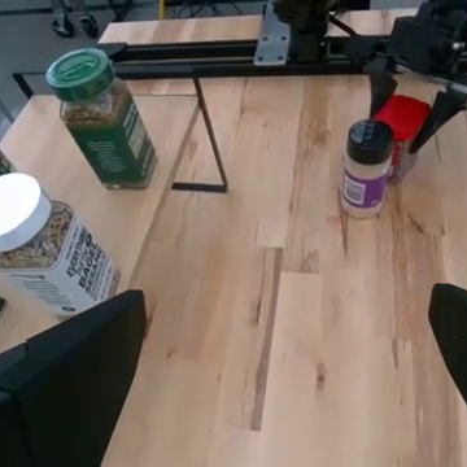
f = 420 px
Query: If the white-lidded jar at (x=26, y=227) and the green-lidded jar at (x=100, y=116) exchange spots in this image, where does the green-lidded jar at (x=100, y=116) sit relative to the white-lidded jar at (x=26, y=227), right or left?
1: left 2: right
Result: 1
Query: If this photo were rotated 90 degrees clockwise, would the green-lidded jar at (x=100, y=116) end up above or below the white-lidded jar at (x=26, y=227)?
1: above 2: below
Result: 2
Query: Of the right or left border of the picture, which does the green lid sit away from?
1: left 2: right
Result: 2
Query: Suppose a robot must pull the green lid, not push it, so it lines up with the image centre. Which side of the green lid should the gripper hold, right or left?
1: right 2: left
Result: 1
